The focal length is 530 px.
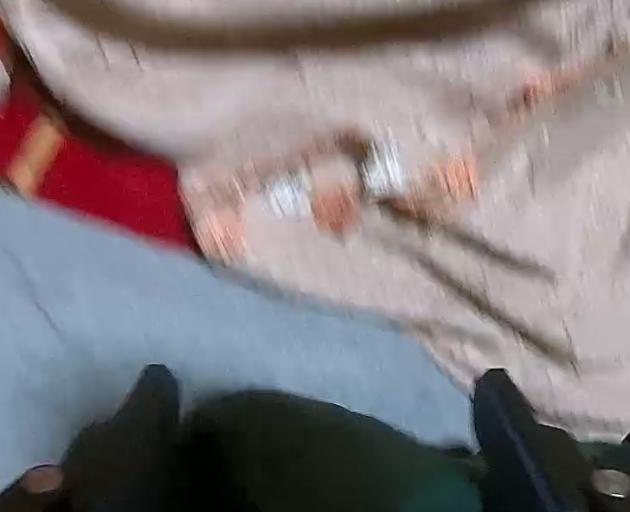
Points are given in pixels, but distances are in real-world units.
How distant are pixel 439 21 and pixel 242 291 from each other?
192 mm

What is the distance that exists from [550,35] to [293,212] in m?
0.202

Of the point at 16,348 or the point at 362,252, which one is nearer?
the point at 16,348

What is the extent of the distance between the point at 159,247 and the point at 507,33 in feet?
0.814

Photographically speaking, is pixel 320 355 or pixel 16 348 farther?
pixel 320 355

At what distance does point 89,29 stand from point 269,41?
4.01 inches

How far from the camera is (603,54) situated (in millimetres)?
298

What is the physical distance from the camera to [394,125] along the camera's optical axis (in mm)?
288

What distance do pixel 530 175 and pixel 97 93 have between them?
255 mm

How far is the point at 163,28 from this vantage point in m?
0.265

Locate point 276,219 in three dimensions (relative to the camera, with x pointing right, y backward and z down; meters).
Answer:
(-0.020, -0.280, -0.019)

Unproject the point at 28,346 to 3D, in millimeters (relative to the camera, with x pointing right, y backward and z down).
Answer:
(-119, -198, 38)

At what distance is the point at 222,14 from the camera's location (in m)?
0.259

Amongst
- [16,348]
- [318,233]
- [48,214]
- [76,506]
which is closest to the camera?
[76,506]

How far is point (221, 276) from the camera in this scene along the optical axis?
27.9cm

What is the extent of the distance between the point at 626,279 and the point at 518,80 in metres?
0.166

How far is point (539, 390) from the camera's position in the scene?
12.20 inches

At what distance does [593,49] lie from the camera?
29.7cm

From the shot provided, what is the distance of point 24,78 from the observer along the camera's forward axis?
0.855ft

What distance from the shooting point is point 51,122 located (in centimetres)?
27.5

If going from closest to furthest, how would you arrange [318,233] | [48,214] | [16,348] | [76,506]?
[76,506]
[16,348]
[48,214]
[318,233]

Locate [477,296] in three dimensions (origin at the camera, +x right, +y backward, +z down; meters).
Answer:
(0.094, -0.299, 0.023)

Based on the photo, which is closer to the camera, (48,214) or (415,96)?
(48,214)
